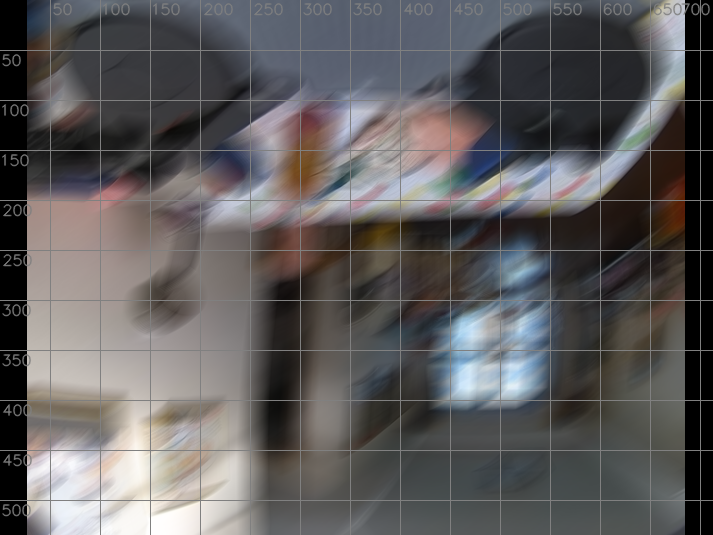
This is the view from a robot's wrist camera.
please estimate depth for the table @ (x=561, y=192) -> Approx. 0.60 metres
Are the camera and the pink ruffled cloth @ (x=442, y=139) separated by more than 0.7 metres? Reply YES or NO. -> NO
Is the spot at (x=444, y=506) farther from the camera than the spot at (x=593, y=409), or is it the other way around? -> The spot at (x=593, y=409)
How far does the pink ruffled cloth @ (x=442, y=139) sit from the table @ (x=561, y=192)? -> Approx. 0.42 metres
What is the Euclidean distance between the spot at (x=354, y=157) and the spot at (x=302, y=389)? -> Approx. 2.09 metres
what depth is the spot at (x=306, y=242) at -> Approx. 1.33 metres
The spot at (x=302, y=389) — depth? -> Approx. 2.21 metres
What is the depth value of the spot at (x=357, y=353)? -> Approx. 2.51 metres
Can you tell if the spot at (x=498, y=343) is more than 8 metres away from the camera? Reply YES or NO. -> NO
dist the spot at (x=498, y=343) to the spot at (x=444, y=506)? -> Approx. 2.94 metres
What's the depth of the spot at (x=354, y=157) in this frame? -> Approx. 0.54 metres
